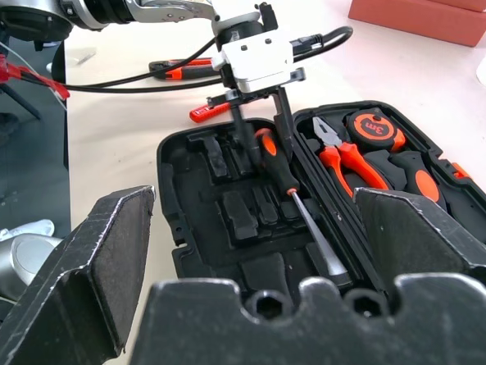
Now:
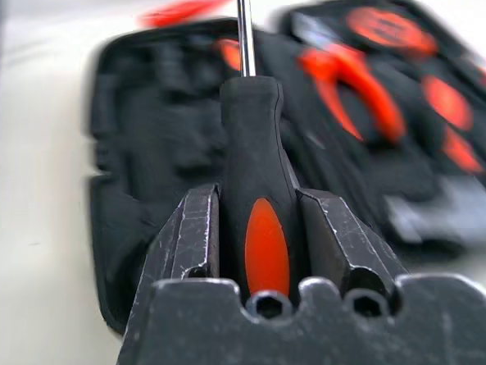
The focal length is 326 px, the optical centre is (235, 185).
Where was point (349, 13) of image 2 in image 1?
[345, 115]
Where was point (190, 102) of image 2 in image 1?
[234, 186]
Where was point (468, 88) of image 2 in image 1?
[438, 173]
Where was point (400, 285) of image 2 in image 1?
on the gripper
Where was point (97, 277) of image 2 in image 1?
hidden
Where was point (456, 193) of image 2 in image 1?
hidden
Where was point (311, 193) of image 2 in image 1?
on the gripper
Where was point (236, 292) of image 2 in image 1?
on the gripper
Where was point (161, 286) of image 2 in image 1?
on the gripper
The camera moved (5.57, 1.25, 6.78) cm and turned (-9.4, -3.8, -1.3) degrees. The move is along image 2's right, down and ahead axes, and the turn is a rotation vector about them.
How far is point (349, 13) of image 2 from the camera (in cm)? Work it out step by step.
Same point in image 1: (345, 115)
Lens distortion: small
Without the rotation = (345, 115) rotated by (9.4, 3.8, 1.3) degrees = (378, 57)
Shift in y = 57 - 13 = 44 px
Pixels from centre = 57 - 185 = -128 px
Depth = (focal length * move down - pixels from centre * move ahead) / shift = (326 * 1.25 - (-128) * 6.78) / 44 = (407.5 - (-867.84)) / 44 = 1275.34 / 44 = 29.0 cm
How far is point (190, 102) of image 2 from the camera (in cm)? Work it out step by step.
Same point in image 1: (234, 186)
Lens distortion: small
Without the rotation = (234, 186) rotated by (9.4, 3.8, 1.3) degrees = (256, 132)
Shift in x = 256 - 190 = 66 px
Pixels from centre = 256 - 235 = 21 px
Depth = (focal length * move right - pixels from centre * move ahead) / shift = (326 * 5.57 - 21 * 6.78) / 66 = (1815.82 - 142.38) / 66 = 1673.44 / 66 = 25.4 cm
